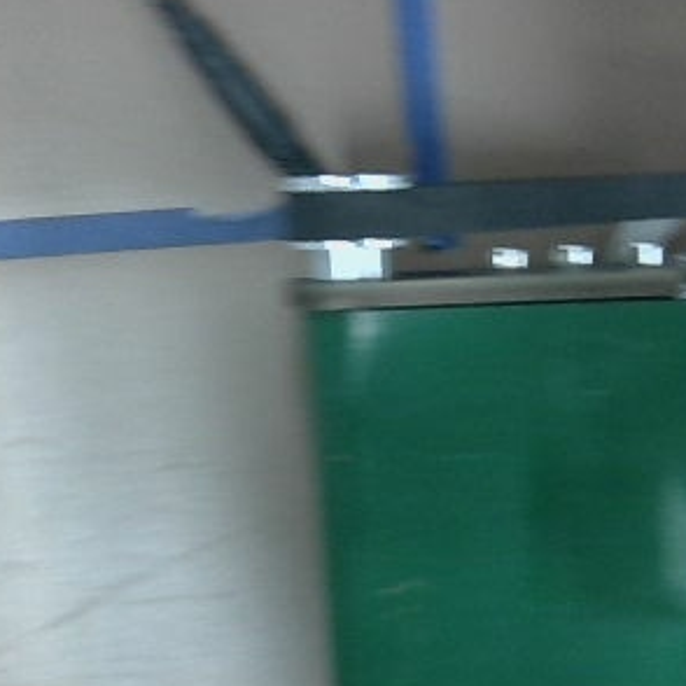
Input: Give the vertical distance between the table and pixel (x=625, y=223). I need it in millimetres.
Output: Its height is 57 mm.
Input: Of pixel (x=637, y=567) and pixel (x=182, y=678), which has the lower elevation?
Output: Pixel (x=182, y=678) is lower.
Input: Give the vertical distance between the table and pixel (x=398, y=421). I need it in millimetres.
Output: It's 72 mm up.
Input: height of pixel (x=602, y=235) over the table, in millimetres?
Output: Its height is 56 mm.
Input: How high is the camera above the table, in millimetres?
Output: The camera is at 293 mm.
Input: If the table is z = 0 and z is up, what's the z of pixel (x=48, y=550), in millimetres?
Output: Its height is 0 mm.
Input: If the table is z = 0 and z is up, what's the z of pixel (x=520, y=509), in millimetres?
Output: It's 71 mm up.
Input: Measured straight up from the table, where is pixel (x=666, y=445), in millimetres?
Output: It's 72 mm up.
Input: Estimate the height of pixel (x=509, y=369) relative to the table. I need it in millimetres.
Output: It's 73 mm up.
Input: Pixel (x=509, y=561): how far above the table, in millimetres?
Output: Its height is 71 mm.
